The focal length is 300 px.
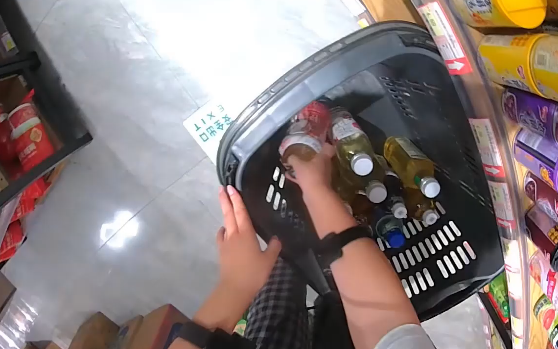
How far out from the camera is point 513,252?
396mm

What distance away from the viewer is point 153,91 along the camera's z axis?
79.5cm

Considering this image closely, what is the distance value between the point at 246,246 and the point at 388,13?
580 mm

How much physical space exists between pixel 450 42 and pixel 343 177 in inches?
16.78

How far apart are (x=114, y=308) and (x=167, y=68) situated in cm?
112.8

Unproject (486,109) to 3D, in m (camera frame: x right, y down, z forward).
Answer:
(0.258, -0.095, 0.311)

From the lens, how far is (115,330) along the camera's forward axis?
1.18 metres

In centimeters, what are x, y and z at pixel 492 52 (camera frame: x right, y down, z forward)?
(22.2, -14.5, 24.8)

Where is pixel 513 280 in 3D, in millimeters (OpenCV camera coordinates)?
(455, 186, 426)

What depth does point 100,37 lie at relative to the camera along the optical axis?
2.370 ft

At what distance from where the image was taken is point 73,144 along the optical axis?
796mm

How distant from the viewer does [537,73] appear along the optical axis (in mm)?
183

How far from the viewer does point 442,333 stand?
1.21m

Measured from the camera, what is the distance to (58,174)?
84.8cm

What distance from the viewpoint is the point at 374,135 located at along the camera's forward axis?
2.636 feet
